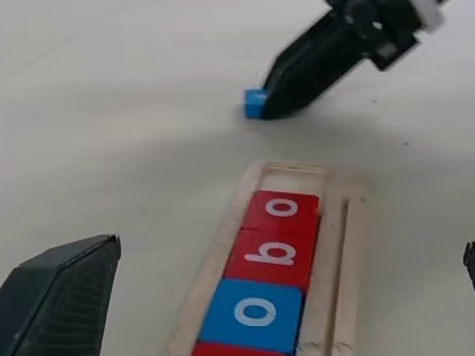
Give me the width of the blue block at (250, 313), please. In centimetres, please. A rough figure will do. 3 cm
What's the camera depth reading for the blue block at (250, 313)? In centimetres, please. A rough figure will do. 16 cm
